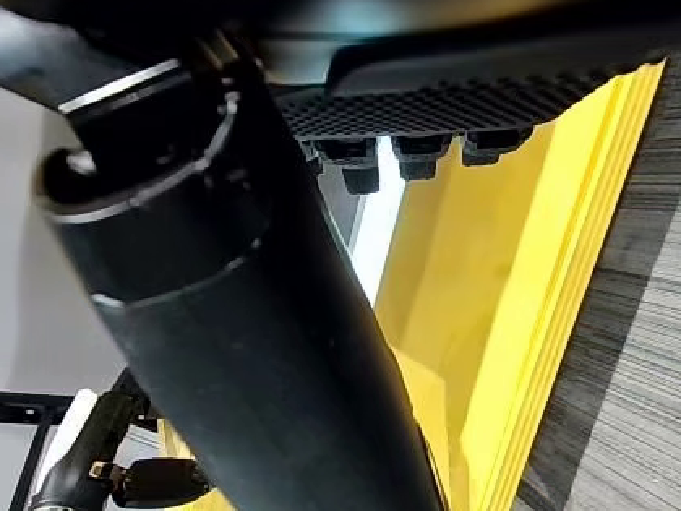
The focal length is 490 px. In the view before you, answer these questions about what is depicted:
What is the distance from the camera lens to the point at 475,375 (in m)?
0.688

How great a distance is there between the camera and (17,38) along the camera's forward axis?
0.182 feet

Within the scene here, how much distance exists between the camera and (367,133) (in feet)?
0.286

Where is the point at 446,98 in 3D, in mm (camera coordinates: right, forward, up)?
(16, 73, 23)

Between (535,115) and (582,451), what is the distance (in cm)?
77.9

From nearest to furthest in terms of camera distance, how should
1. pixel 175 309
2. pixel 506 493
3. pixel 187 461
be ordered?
pixel 175 309 < pixel 187 461 < pixel 506 493

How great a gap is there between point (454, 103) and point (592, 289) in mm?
791

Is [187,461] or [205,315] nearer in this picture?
[205,315]

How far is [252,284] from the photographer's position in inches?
2.47

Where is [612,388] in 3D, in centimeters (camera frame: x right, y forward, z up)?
(40.4, 68.7, -19.6)

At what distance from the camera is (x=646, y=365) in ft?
2.133

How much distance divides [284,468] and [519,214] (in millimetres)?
664

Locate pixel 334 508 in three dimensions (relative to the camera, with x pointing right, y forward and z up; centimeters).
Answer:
(-0.1, 7.7, -4.2)

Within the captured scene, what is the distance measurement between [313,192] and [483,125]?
1.35 inches

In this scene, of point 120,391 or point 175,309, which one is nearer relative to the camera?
point 175,309

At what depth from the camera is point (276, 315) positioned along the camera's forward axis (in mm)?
65

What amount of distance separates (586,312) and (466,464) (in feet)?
1.033

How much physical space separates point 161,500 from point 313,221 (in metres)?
0.452

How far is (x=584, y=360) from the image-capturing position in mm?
740

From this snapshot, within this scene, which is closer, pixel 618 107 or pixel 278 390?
pixel 278 390

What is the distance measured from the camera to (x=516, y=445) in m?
0.613

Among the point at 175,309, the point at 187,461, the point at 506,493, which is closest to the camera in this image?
the point at 175,309

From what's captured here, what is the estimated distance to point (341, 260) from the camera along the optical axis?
73 millimetres
